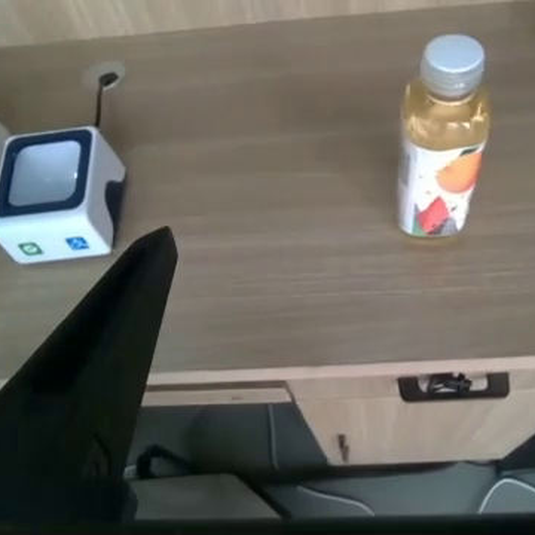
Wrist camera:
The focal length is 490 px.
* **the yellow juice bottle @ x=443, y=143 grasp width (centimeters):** 5.9
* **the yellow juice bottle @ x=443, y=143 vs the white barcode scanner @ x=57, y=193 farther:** white barcode scanner
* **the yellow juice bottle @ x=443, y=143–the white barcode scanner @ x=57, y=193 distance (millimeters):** 344
